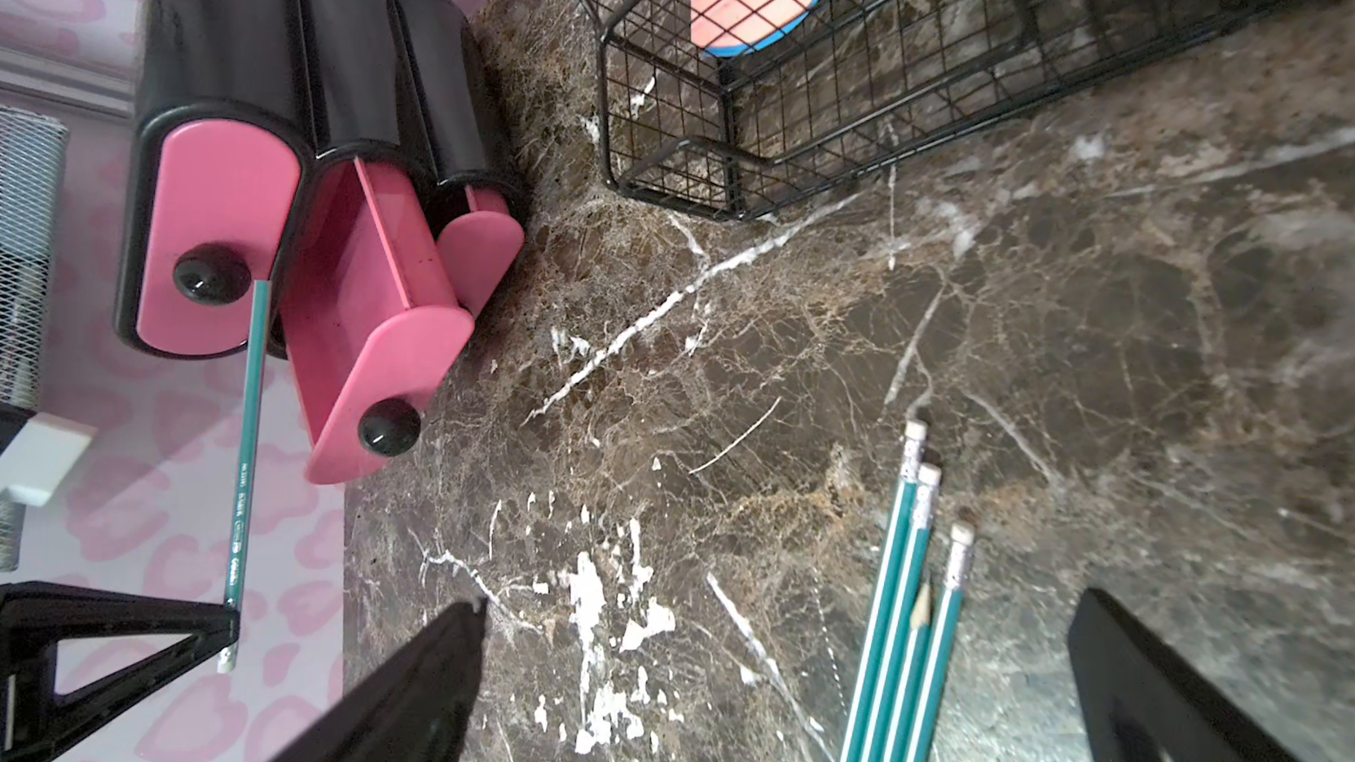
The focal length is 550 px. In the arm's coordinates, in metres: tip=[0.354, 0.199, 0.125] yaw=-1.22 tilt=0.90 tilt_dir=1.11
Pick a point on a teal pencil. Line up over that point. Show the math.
Teal pencil: at (886, 583)
Going straight down, the gripper lands at: (991, 530)
Offset right in the image ~ -0.035 m
Offset up in the image ~ -0.020 m
Image right, in the arm's axes = (cos(yaw), sin(yaw)) = (cos(-1.22), sin(-1.22)) = (0.344, -0.939)
Image up, in the arm's axes = (-sin(yaw), cos(yaw)) = (0.939, 0.344)
Move = offset right * image right + offset up * image up = -0.035 * (0.344, -0.939) + (-0.020) * (0.939, 0.344) = (-0.031, 0.026) m
Target = tip + move = (0.354, 0.199) + (-0.031, 0.026) = (0.323, 0.225) m
Length of the move = sqrt((-0.031)**2 + 0.026**2) = 0.040 m
Lined up before the move (within 0.02 m)? 0.040 >= 0.02, so no
